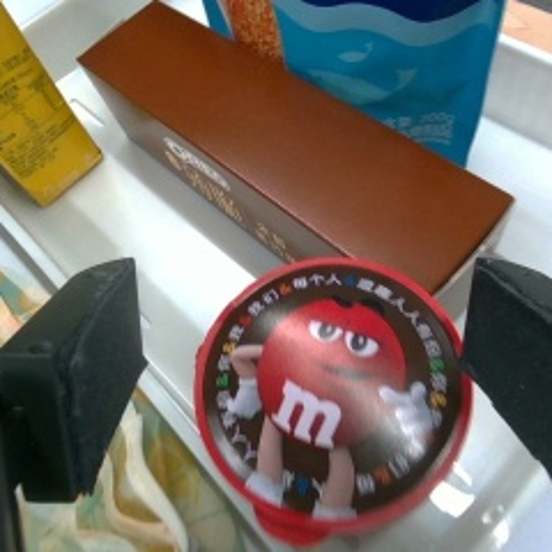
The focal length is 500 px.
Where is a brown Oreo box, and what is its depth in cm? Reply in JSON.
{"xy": [320, 180], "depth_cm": 16.9}
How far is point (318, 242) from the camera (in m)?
0.165
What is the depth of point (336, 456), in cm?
10.7
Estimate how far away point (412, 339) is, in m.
0.110
